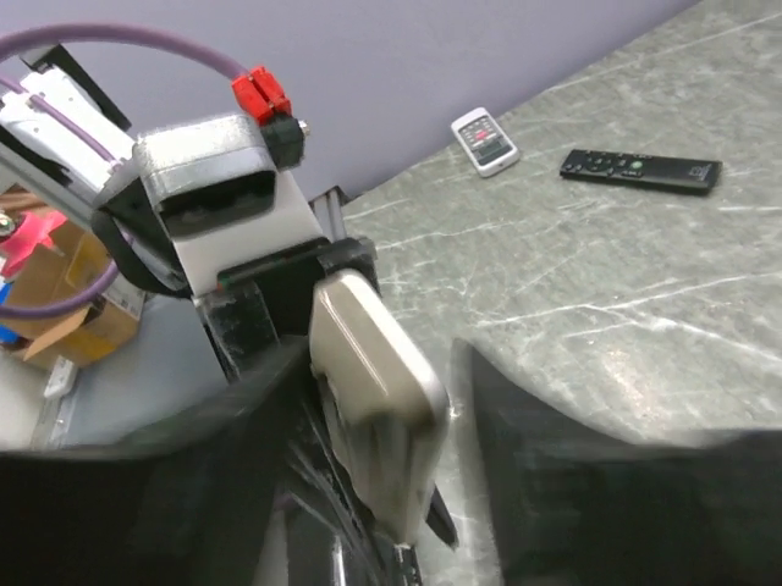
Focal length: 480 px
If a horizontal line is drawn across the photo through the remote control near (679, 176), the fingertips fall below it.
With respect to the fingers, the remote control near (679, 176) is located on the right.
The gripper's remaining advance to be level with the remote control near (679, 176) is 11.8in.
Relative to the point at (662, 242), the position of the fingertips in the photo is lower.
